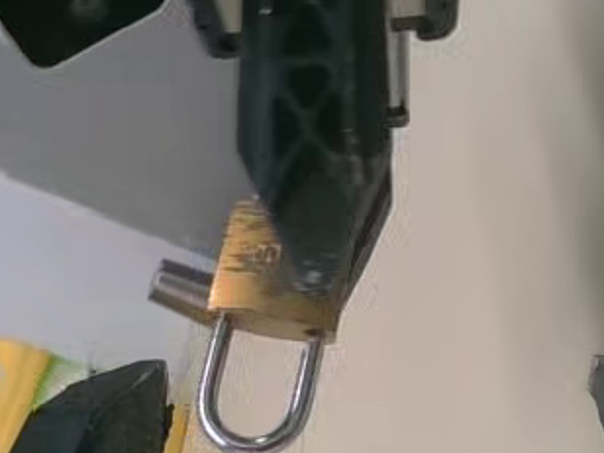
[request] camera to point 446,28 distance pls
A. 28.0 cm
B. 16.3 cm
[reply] B.
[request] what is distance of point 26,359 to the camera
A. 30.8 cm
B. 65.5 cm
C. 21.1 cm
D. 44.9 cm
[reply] B.
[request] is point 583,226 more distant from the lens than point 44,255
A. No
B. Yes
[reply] A.
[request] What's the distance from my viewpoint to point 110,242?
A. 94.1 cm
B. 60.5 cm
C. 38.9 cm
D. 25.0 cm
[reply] A.
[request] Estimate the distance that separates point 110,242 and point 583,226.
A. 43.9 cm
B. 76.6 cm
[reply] B.
